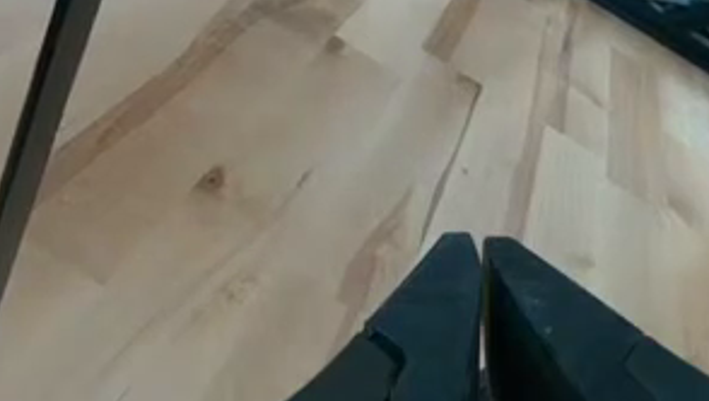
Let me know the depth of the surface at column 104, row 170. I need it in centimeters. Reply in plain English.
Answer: The depth of the surface at column 104, row 170 is 25.6 cm.
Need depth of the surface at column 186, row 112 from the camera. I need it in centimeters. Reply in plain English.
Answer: The range from the camera to the surface at column 186, row 112 is 29.9 cm.
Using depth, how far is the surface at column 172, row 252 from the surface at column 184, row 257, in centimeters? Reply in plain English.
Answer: The vector from the surface at column 172, row 252 to the surface at column 184, row 257 has a length of 0.4 cm.
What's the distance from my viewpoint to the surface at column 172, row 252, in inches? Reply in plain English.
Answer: From where the picture was taken, the surface at column 172, row 252 is about 9.7 in away.
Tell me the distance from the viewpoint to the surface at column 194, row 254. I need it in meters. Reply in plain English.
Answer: The estimated depth of the surface at column 194, row 254 from the camera is 0.250 m.
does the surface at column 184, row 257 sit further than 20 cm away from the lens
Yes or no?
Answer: Yes
